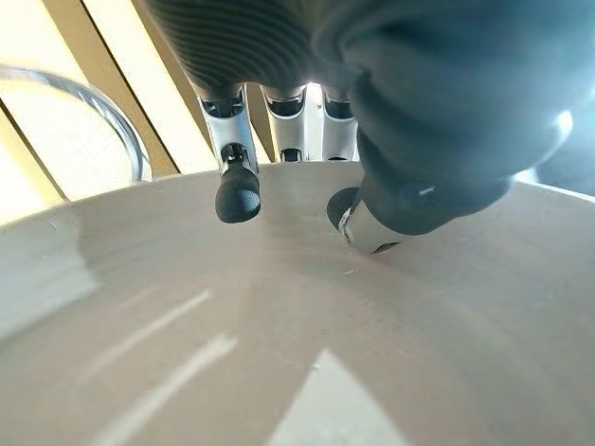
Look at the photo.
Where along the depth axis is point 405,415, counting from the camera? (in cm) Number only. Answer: 11.1
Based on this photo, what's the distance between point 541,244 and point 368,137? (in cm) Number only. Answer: 9.2
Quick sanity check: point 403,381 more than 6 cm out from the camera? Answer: yes
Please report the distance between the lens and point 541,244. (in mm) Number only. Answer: 118
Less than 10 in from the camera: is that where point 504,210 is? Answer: yes
